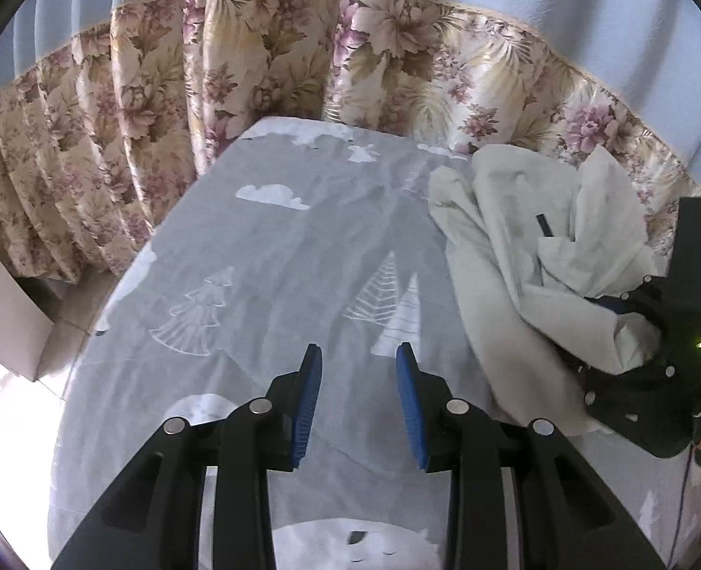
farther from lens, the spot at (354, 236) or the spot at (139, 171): the spot at (139, 171)
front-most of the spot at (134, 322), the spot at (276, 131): the spot at (134, 322)
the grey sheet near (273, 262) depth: 22.6cm
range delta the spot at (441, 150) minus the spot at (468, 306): 19.2cm
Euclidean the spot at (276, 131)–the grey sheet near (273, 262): 25.0cm
